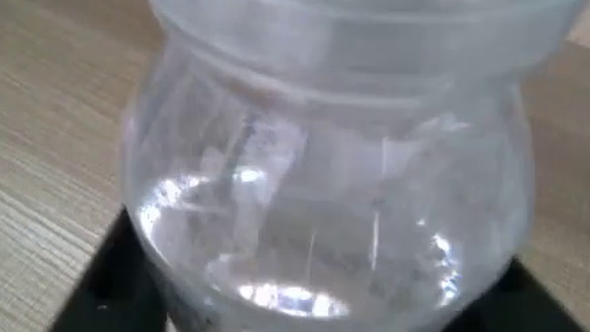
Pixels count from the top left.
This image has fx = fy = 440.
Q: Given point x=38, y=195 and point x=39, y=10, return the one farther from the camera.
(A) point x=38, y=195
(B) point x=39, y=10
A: (B)
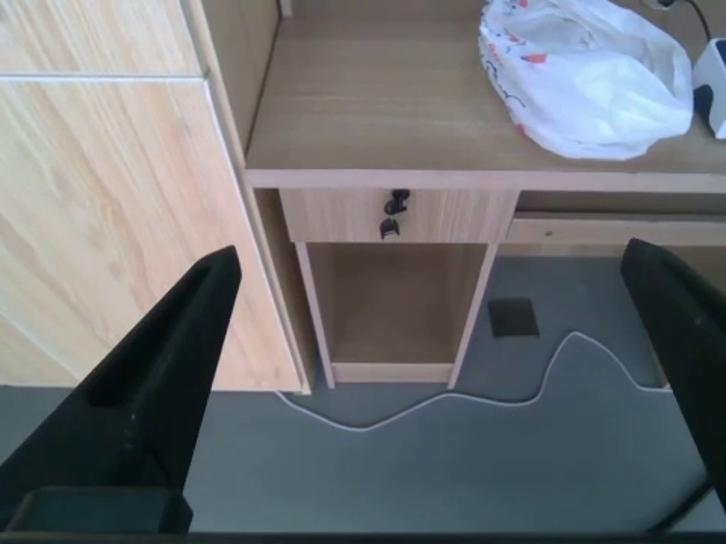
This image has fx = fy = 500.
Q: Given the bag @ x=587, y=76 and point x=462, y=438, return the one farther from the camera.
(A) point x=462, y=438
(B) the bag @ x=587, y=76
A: (A)
